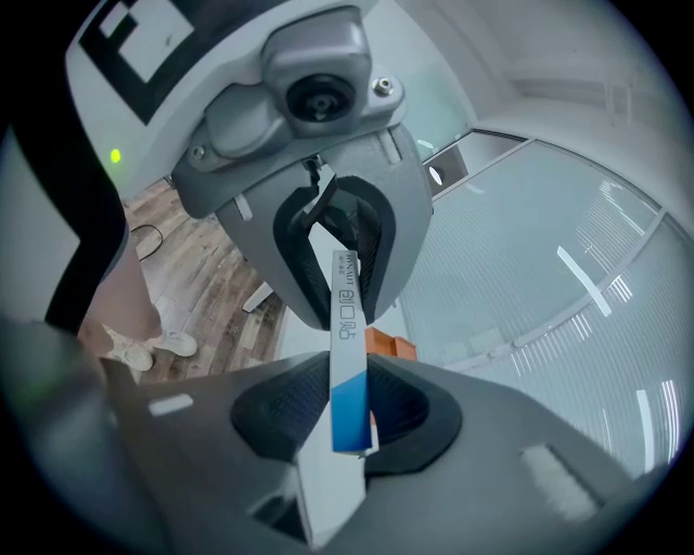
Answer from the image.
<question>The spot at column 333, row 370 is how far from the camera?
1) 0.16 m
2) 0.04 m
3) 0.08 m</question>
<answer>3)</answer>
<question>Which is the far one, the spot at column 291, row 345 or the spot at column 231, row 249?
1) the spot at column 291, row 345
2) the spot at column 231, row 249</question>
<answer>2)</answer>
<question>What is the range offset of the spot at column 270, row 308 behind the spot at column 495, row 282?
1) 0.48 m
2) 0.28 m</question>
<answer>1)</answer>
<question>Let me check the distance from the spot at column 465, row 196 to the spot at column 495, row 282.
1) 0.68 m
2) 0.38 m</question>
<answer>1)</answer>
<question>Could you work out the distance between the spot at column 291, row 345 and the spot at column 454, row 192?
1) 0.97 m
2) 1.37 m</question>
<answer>2)</answer>
